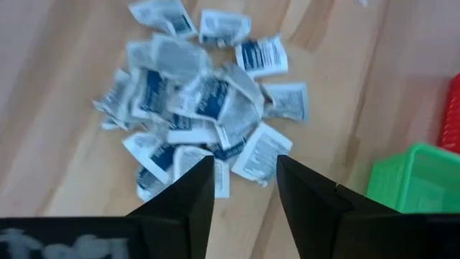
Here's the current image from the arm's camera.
(1) Q: lateral offset of the small white printed paper packet @ (269, 144) from the end effector's fingertips. (Unit: inches) A rough figure will do.
Solution: I'd say 1 inch to the right.
(2) Compute the x-y correction (end-effector frame, no approach) needed to point the gripper at the green bin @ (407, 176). (Unit: inches) A rough figure will do.
Solution: Needs 5 inches to the right and 1 inch down to point at the green bin.
(3) Robot self-check: advance 1 inch in gripper direction; still short of the green bin?
Solution: Yes.
